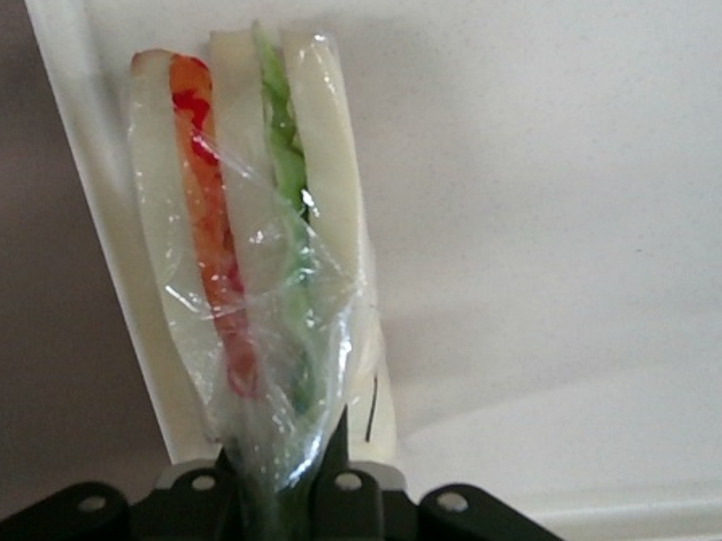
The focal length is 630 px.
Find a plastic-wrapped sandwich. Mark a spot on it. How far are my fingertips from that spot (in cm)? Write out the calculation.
Where the fingertips would meet: at (294, 432), depth: about 16.3 cm
Plastic-wrapped sandwich: at (242, 144), depth: about 14.9 cm
Ahead = object depth - fingertip depth = 14.9 - 16.3 = -1.4 cm
Right of the fingertips: about -1.1 cm
Down from the fingertips: about -7.3 cm
Distance = sqrt(ahead^2 + right^2 + down^2) = sqrt((-1.4)^2 + (-1.1)^2 + (-7.3)^2) = 7.5 cm
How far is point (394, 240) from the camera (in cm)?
19.5
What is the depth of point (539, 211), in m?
0.192
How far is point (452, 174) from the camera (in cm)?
18.7
